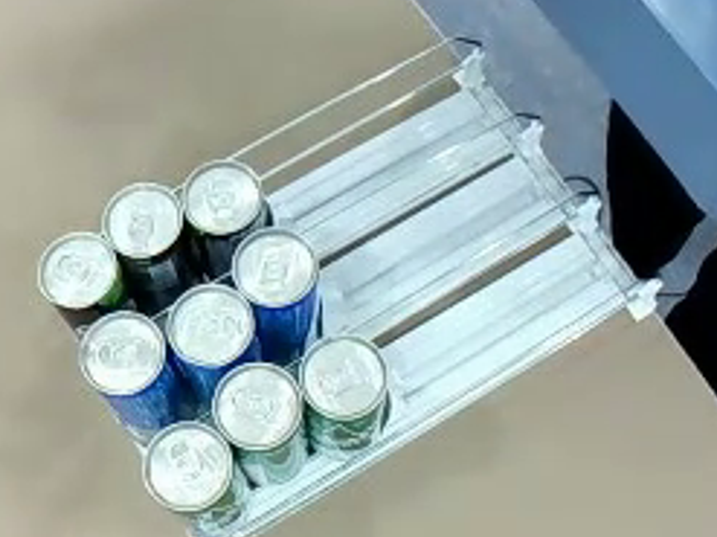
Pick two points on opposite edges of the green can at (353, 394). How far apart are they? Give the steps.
Real size ≈ 4.8 cm
Edges: (303, 394), (387, 394)
Size in pixels = 387 − 303 = 84 px
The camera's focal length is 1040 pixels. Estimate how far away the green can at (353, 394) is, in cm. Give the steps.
Distance = focal length × real size / size in pixels = 1040 × 4.8 / 84 = 59.4 cm
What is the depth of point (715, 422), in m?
0.727
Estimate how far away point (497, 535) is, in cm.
70.5
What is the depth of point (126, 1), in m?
0.853
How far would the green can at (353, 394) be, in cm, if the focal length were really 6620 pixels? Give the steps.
Distance = focal length × real size / size in pixels = 6620 × 4.8 / 84 = 378.3 cm
